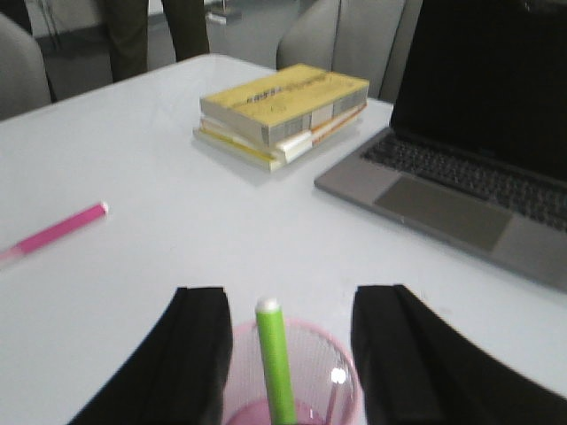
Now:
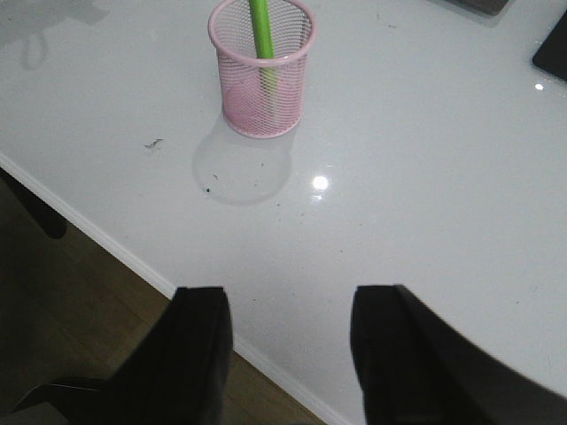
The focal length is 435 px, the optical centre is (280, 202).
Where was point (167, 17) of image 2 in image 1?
[162, 306]
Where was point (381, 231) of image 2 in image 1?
out of view
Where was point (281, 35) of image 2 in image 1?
[311, 379]
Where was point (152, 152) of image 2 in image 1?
out of view
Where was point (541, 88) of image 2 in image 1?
out of view
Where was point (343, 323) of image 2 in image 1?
out of view
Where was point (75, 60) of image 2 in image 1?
[25, 381]
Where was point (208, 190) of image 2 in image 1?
out of view
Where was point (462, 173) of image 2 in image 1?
out of view
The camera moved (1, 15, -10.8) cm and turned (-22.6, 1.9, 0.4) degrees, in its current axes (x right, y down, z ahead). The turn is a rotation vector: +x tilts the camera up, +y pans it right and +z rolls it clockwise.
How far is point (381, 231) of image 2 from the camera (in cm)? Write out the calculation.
In image 1: out of view, so can't triangulate
Estimated depth ≈ 38.4 cm
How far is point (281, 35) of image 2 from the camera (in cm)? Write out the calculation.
In image 1: (311, 379)
Lens distortion: small
Corrected for the turn = (311, 379) rotated by (22.6, -1.9, -0.4) degrees = (295, 198)
Disparity in y = 198 − 35 = 163 px
Pixels from centre = 198 − 202 = -4 px
Depth = (focal length × move down − pixels from centre × move ahead) / disparity = (435 × 15 − (-4) × (-10.8)) / 163 = (6525 − 43.2) / 163 = 6481.8 / 163 = 39.8 cm
